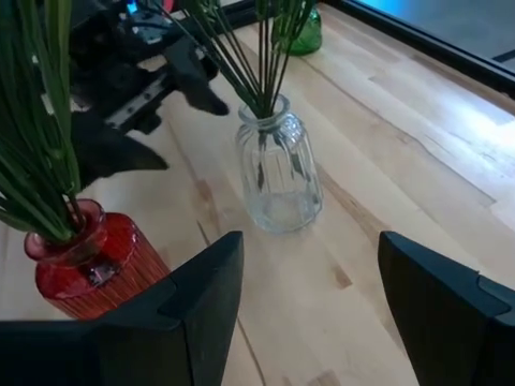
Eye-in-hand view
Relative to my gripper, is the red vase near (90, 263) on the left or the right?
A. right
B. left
B
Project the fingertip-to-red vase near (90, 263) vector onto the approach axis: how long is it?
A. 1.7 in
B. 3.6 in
A
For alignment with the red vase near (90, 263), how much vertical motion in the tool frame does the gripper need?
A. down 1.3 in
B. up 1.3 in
A
